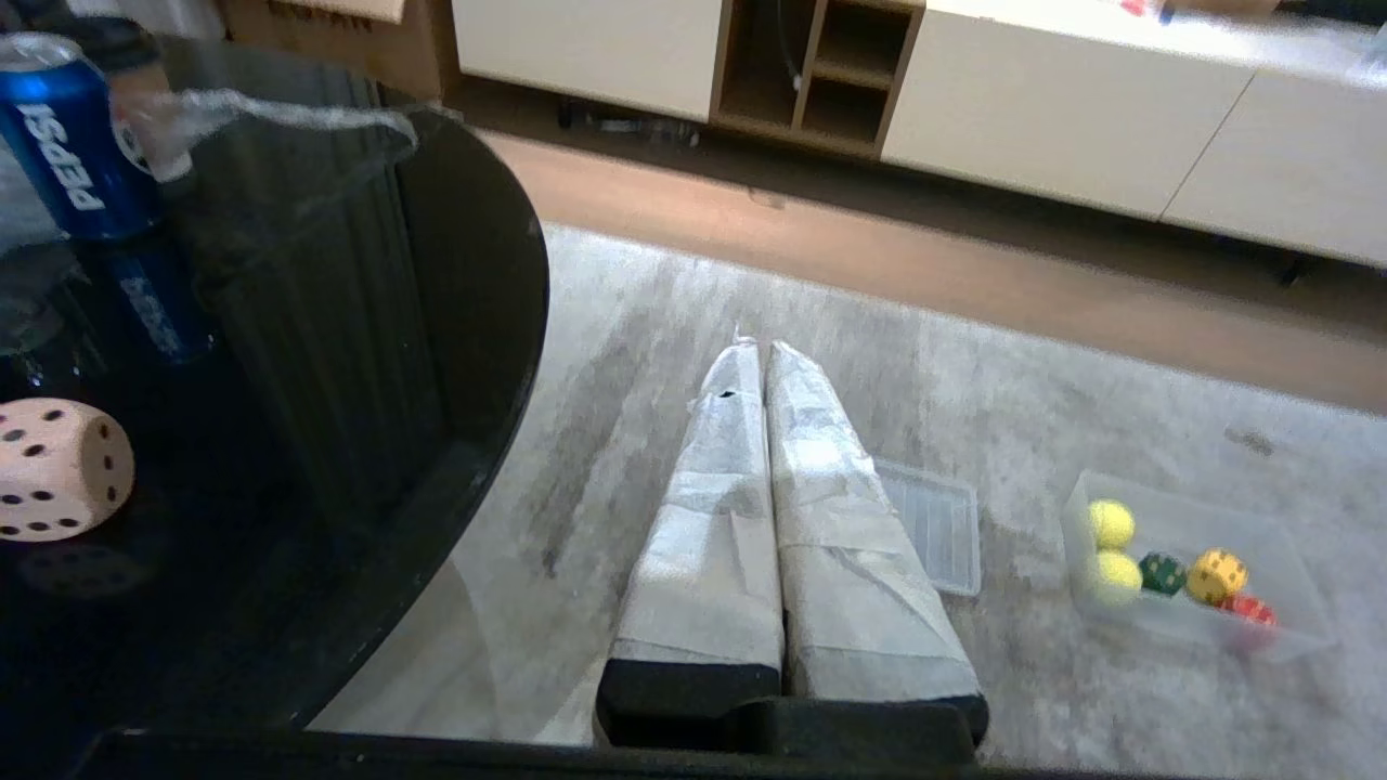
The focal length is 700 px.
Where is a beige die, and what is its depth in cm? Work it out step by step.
Pixel: (60, 468)
Opposite edges: (68, 400), (68, 538)
Apparent size = 538 - 400 = 138 px
Physical size ≈ 6.3 cm
Depth = focal length * physical size / apparent size = 700 * 6.3 / 138 = 32.0 cm
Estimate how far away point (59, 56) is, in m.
0.428
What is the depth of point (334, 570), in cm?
32.6
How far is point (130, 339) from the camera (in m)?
0.425
